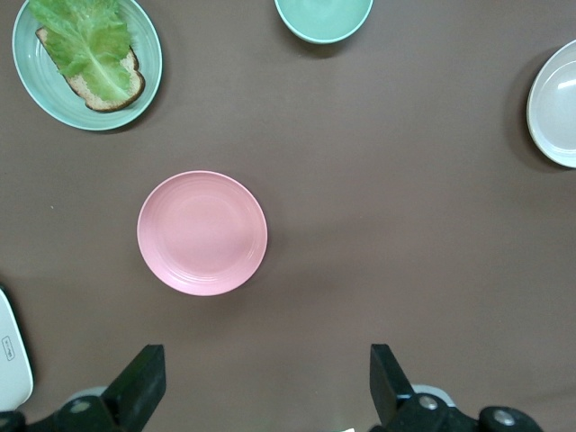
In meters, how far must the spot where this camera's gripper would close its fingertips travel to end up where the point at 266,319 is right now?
0.444

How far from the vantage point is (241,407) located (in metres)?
0.623

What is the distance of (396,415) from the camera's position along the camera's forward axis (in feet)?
0.332

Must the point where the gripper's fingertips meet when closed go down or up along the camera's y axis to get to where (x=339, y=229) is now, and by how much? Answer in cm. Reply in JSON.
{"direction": "up", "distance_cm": 4.6}

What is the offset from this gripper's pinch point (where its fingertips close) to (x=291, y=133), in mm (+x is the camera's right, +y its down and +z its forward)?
(11, -195, 375)

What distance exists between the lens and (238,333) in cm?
59.6

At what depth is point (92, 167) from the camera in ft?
1.752

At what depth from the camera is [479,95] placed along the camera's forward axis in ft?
1.775

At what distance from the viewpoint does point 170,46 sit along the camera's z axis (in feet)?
1.666

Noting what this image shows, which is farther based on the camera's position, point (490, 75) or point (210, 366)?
point (210, 366)

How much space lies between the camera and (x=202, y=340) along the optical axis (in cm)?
59.6

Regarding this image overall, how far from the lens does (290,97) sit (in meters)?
0.529

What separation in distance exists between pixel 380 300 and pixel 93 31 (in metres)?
0.587

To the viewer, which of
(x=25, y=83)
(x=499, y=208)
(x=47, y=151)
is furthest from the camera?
(x=499, y=208)

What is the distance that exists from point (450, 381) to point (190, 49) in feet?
2.333

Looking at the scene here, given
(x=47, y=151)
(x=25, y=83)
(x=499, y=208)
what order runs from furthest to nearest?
(x=499, y=208), (x=47, y=151), (x=25, y=83)

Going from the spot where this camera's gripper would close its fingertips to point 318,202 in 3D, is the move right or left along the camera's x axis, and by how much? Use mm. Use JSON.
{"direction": "right", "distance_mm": 54}

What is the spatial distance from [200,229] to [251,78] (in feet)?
0.804

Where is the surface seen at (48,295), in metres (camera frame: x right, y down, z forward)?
(-0.399, 0.124, 0.568)

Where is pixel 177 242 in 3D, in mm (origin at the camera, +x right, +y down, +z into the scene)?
(-182, 36, 561)

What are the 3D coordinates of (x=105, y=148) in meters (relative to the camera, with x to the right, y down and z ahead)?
(-0.283, -0.109, 0.530)

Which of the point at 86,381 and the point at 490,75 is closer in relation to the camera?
the point at 490,75

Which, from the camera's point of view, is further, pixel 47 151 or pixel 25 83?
pixel 47 151

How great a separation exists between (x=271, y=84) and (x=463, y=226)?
387 millimetres

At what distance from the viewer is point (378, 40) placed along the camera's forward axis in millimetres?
519

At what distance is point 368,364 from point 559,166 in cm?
46.2

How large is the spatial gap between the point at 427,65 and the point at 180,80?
37.4 centimetres
